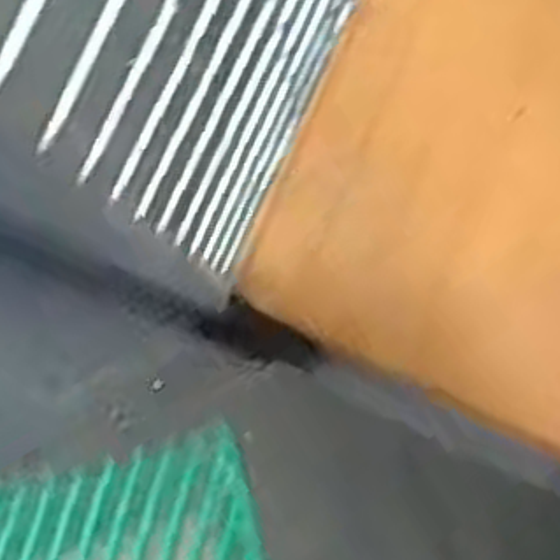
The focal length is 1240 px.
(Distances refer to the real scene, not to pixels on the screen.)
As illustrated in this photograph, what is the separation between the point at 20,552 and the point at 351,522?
726 mm

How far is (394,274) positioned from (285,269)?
0.221ft

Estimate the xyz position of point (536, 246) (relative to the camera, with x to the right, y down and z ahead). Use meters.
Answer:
(0.161, -0.021, 0.767)

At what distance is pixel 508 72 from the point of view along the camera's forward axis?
29.51 inches

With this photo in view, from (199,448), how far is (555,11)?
401 millimetres

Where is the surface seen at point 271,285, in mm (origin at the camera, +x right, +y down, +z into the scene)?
(-5, 3, 760)

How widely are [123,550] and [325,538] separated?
72.0 centimetres

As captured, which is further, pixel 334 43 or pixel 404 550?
pixel 404 550

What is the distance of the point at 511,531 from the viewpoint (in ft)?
3.790

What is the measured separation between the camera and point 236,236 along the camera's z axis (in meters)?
0.754

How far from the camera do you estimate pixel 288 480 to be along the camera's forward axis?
3.905 ft

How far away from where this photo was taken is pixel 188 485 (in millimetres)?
488

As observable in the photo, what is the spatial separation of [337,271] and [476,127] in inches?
4.87

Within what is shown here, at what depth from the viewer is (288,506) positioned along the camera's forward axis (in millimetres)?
1190

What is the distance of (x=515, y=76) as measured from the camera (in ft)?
2.463

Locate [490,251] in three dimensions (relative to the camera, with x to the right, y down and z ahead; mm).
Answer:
(132, -17, 766)

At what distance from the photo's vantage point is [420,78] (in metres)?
0.746

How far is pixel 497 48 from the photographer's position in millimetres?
746

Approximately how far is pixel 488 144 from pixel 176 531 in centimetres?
36.5
